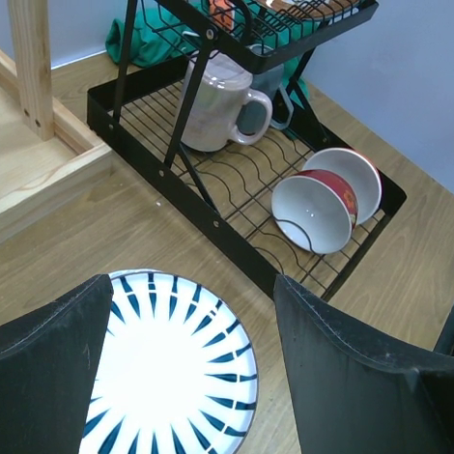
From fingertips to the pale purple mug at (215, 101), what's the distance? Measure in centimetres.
39
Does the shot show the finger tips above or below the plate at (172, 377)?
above
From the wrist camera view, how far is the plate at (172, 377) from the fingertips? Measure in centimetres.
25
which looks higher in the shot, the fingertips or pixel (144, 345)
the fingertips
